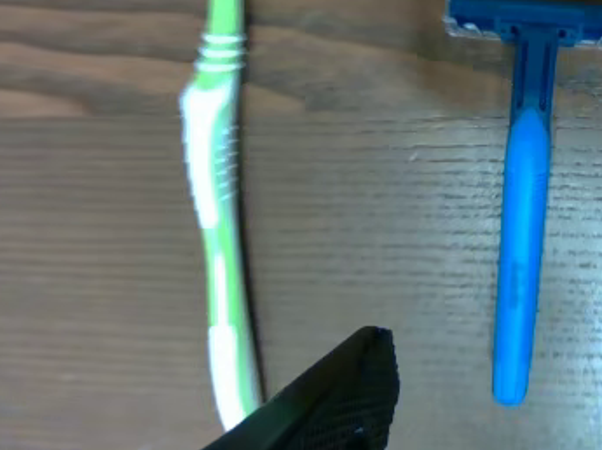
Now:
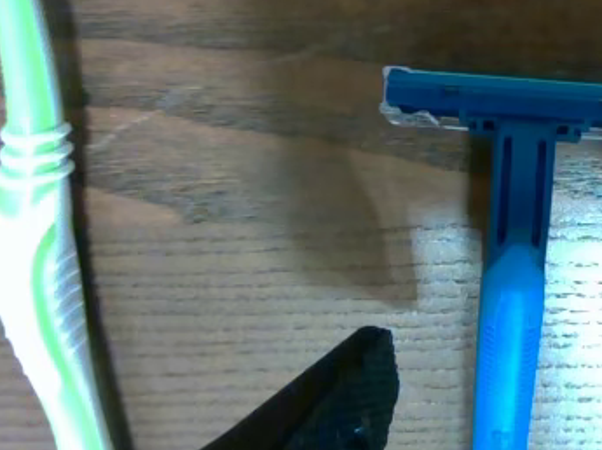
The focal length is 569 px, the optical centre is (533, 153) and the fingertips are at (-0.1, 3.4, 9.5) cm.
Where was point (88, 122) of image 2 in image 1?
[252, 36]
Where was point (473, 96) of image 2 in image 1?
[503, 9]
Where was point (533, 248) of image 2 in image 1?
[540, 111]
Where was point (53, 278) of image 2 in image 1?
[221, 140]
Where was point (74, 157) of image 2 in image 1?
[244, 58]
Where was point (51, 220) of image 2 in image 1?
[225, 100]
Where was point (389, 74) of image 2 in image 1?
out of view
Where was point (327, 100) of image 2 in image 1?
[406, 21]
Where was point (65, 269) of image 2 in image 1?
[228, 136]
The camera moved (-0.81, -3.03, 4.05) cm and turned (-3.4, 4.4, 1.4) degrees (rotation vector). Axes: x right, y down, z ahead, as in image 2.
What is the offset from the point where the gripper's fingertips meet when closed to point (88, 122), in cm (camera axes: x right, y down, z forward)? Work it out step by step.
In image 1: (252, 36)
Lens distortion: small
Without the rotation = (252, 36) rotated by (3.4, -4.4, -1.4) degrees = (187, 2)
Shift in y = 2 - 122 = -120 px
Pixels from centre = 2 - 153 = -151 px
Depth = (focal length · move down - pixels from centre · move ahead) / shift = (569 · (-3.03) - (-151) · 4.05) / (-120) = (-1724.07 - (-611.55)) / (-120) = -1112.52 / (-120) = 9.3 cm
Right of the camera ≈ -7.4 cm
Down from the camera ≈ -0.5 cm
From the fingertips = (right, down, depth) - fingertips = (-7.4, -0.5, 9.3) - (-0.1, 3.4, 9.5) = (-7.3, -3.9, -0.2) cm
Is that point where the fingertips would close? no
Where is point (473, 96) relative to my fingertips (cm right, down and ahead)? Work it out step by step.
In image 1: (503, 9)
Lens distortion: small
Without the rotation = (503, 9) rotated by (3.4, -4.4, -1.4) degrees = (454, -27)
Shift in y = -27 - 96 = -123 px
Pixels from centre = -27 - 153 = -180 px
Depth = (focal length · move down - pixels from centre · move ahead) / shift = (569 · (-3.03) - (-180) · 4.05) / (-123) = (-1724.07 - (-729)) / (-123) = -995.07 / (-123) = 8.1 cm
Right of the camera = (x - centre x) · depth / focal length = (473 - 533) · 8.1 / 569 = -0.9 cm
Down from the camera = (y - centre y) · depth / focal length = (96 - 153) · 8.1 / 569 = -0.8 cm
From the fingertips = (right, down, depth) - fingertips = (-0.9, -0.8, 8.1) - (-0.1, 3.4, 9.5) = (-0.8, -4.2, -1.4) cm
Is that point where the fingertips would close? no
